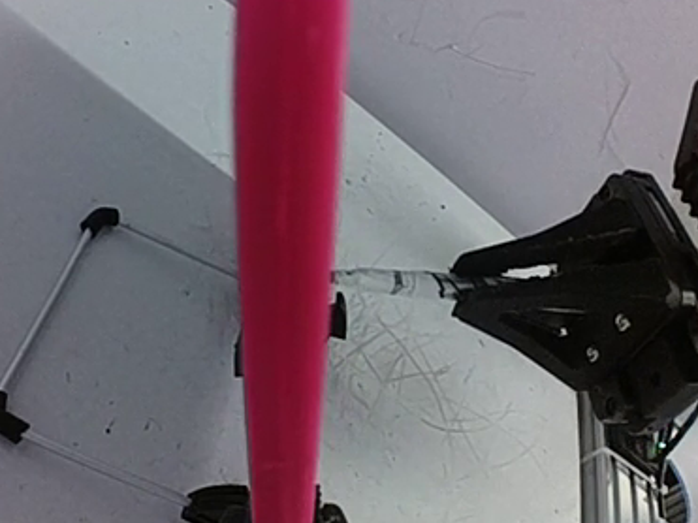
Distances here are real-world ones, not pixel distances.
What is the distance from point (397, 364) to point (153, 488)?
0.21 meters

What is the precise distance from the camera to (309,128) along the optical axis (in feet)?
0.13

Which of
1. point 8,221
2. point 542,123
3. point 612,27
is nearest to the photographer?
point 8,221

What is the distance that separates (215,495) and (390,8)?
54.3cm

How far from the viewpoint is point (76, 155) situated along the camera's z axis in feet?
1.23

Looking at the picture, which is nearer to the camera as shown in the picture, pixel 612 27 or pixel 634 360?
pixel 634 360

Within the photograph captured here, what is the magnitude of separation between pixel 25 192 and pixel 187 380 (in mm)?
141

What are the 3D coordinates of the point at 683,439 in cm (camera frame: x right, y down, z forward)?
(40.8, 22.1, 69.2)

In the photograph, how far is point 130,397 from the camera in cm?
29.9

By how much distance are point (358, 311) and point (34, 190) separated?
9.24 inches

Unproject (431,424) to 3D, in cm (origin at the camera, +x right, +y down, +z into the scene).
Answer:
(5.8, 11.2, 43.2)

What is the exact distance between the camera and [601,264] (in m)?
0.24

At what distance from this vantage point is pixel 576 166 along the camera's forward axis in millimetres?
693

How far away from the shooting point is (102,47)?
46.0 cm

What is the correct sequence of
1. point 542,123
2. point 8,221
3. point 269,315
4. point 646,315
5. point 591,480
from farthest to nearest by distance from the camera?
point 542,123 → point 591,480 → point 8,221 → point 646,315 → point 269,315

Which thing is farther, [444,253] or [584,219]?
[444,253]

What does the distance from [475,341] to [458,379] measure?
0.06 meters

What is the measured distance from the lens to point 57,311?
0.30m

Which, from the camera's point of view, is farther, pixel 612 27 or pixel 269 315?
pixel 612 27

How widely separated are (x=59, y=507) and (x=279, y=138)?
26.0 centimetres

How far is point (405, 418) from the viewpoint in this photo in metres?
0.42

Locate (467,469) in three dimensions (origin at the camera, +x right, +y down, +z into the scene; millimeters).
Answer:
(83, 144, 424)

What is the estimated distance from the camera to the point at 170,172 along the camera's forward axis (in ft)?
1.39
